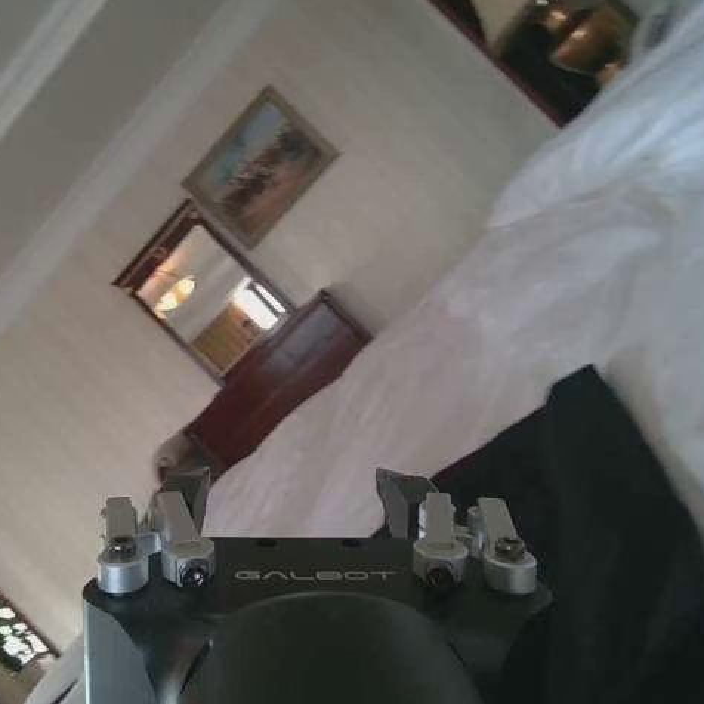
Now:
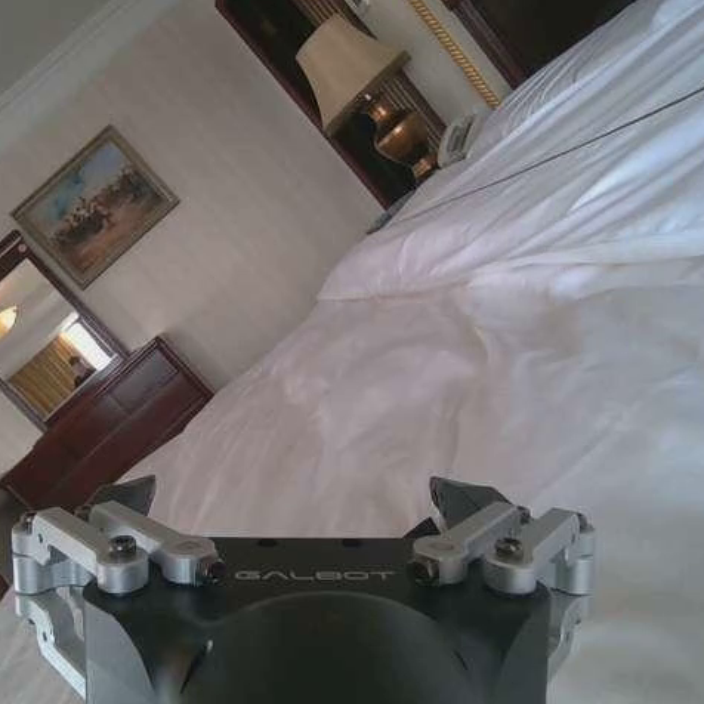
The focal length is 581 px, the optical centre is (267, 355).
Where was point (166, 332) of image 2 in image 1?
[330, 285]
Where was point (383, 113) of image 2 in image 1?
[560, 17]
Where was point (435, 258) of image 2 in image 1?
[618, 146]
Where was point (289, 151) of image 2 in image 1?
[452, 84]
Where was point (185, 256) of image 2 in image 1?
[347, 208]
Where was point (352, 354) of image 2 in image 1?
[519, 260]
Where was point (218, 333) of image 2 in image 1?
[383, 284]
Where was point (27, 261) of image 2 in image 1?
[198, 226]
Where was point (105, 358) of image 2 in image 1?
[273, 318]
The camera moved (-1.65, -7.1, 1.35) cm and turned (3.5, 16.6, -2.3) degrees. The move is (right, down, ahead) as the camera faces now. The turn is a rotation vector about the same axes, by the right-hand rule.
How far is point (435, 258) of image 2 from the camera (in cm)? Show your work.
Same point in image 1: (618, 146)
Lens distortion: small
Without the rotation = (618, 146) rotated by (-3.5, -16.6, 2.3) degrees = (420, 216)
Shift in y = 216 - 258 = -42 px
Pixels from centre = 216 - 355 = -139 px
Depth = (focal length · move down - pixels from centre · move ahead) / shift = (581 · (-7.1) - (-139) · 1.35) / (-42) = (-4125.1 - (-187.65)) / (-42) = -3937.45 / (-42) = 93.7 cm
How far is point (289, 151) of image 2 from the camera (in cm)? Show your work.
Same point in image 1: (452, 84)
Lens distortion: small
Without the rotation = (452, 84) rotated by (-3.5, -16.6, 2.3) degrees = (285, 142)
Shift in y = 142 - 151 = -9 px, too small to triangulate
Depth by eye ≈ 359.2 cm
